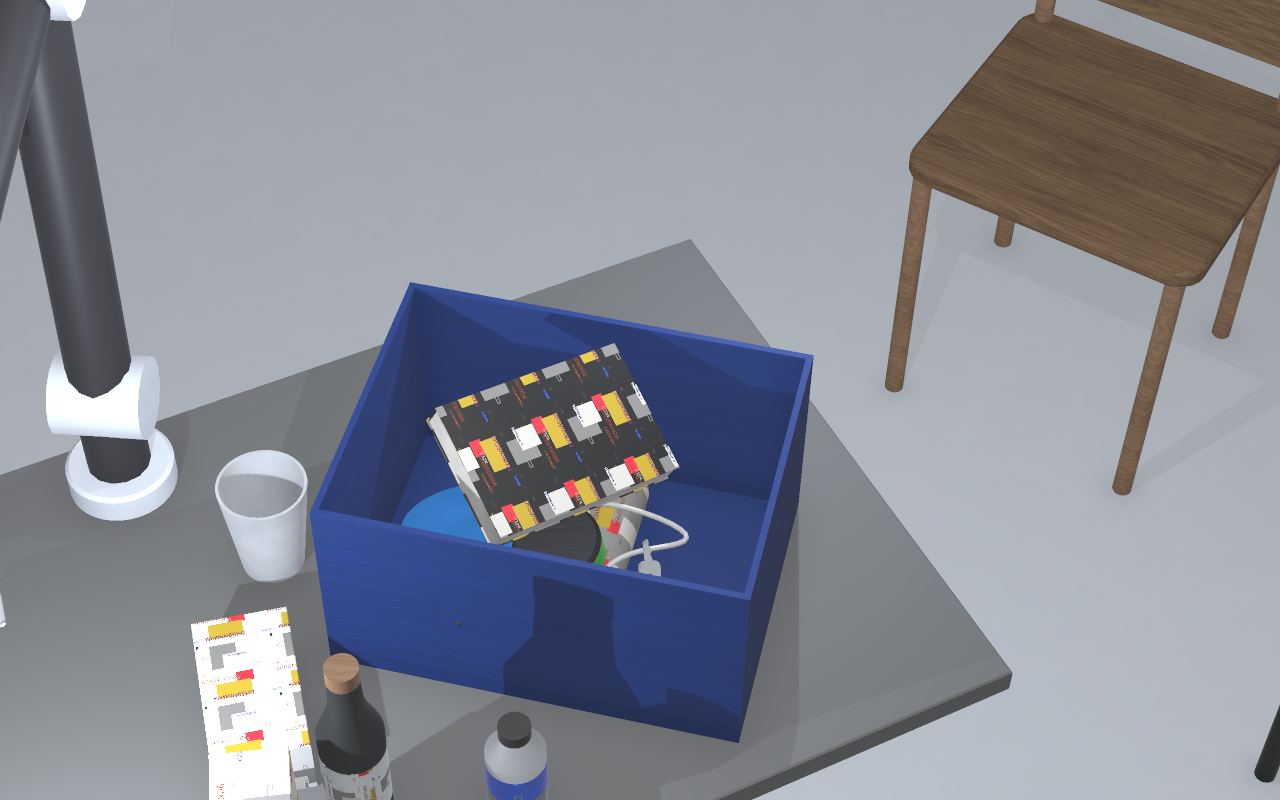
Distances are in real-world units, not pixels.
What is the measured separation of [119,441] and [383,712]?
0.38 meters

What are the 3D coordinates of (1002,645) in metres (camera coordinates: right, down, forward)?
(0.505, 0.342, 3.175)

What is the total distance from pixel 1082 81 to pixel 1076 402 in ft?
1.66

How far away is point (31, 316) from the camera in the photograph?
3.58 metres

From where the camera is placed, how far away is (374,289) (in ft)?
11.90

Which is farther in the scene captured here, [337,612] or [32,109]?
[337,612]

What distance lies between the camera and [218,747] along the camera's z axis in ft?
6.70

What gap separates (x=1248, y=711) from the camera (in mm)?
3106

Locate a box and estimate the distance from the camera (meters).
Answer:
(253, 688), 2.084 meters

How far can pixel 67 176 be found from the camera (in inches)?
79.47

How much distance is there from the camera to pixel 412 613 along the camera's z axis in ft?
6.90

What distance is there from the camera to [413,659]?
2158 mm

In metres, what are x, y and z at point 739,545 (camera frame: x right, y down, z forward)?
(0.100, 0.146, 2.286)

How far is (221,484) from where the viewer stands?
2.20 meters

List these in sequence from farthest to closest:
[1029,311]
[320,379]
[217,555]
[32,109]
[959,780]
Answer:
[1029,311] > [959,780] > [320,379] > [217,555] > [32,109]

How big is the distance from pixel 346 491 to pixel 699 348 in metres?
0.36

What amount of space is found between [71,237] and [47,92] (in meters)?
0.16

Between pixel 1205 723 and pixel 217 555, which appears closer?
pixel 217 555
